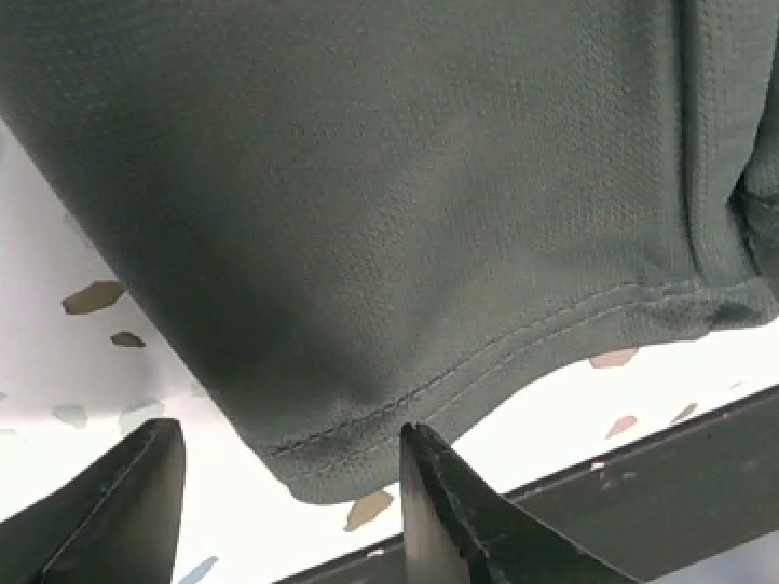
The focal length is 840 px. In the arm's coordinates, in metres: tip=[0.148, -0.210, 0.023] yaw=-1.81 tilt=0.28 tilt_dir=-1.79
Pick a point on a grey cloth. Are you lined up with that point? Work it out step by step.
Grey cloth: at (439, 91)
Going straight down, the gripper lands at: (279, 404)
Offset right in the image ≈ 0.026 m
Offset up in the image ≈ 0.060 m
Image right, in the arm's axes = (cos(yaw), sin(yaw)) = (cos(-1.81), sin(-1.81)) = (-0.237, -0.972)
Image up, in the arm's axes = (-sin(yaw), cos(yaw)) = (0.972, -0.237)
Move = offset right * image right + offset up * image up = 0.026 * (-0.237, -0.972) + 0.060 * (0.972, -0.237) = (0.052, -0.039) m
New position = tip + move = (0.148, -0.210) + (0.052, -0.039) = (0.200, -0.249) m
Length of the move = sqrt(0.052^2 + (-0.039)^2) = 0.065 m
Lined up (within 0.02 m)? 0.065 >= 0.02, so no
